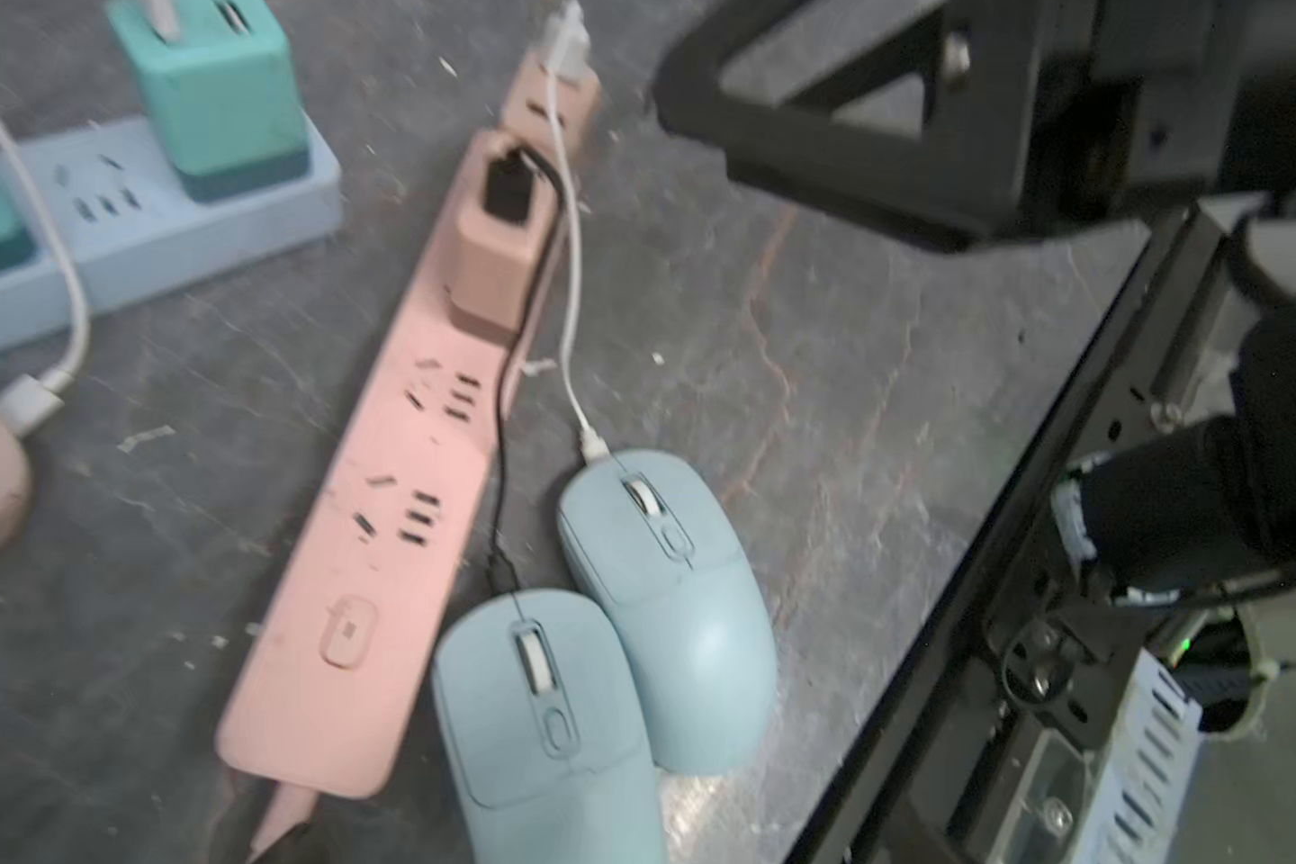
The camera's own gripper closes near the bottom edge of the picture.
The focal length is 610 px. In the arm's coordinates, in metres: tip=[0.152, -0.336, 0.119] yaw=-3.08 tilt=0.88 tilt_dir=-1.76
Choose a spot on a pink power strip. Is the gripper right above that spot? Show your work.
Pink power strip: pixel (383, 519)
Where the gripper would land: (524, 810)
Offset right in the picture ≈ -0.045 m
Offset up in the picture ≈ 0.075 m
Picture right, in the arm's axes = (cos(yaw), sin(yaw)) = (cos(-3.08), sin(-3.08)) = (-0.998, -0.062)
Picture up, in the arm's axes = (-sin(yaw), cos(yaw)) = (0.062, -0.998)
Move = offset right × picture right + offset up × picture up = -0.045 × (-0.998, -0.062) + 0.075 × (0.062, -0.998) = (0.050, -0.072) m
Goal = tip + move = (0.152, -0.336) + (0.050, -0.072) = (0.202, -0.408) m
Distance to move = √(0.050² + (-0.072)²) = 0.088 m
Lined up (within 0.02 m)? 0.088 ≥ 0.02, so no
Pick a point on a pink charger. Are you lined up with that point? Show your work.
Pink charger: pixel (502, 259)
Where the gripper would land: (524, 810)
Offset right in the picture ≈ -0.020 m
Offset up in the picture ≈ 0.138 m
Picture right, in the arm's axes = (cos(yaw), sin(yaw)) = (cos(-3.08), sin(-3.08)) = (-0.998, -0.062)
Picture up, in the arm's axes = (-sin(yaw), cos(yaw)) = (0.062, -0.998)
Move = offset right × picture right + offset up × picture up = -0.020 × (-0.998, -0.062) + 0.138 × (0.062, -0.998) = (0.029, -0.136) m
Goal = tip + move = (0.152, -0.336) + (0.029, -0.136) = (0.181, -0.472) m
Distance to move = √(0.029² + (-0.136)²) = 0.139 m
Lined up (within 0.02 m)? 0.139 ≥ 0.02, so no
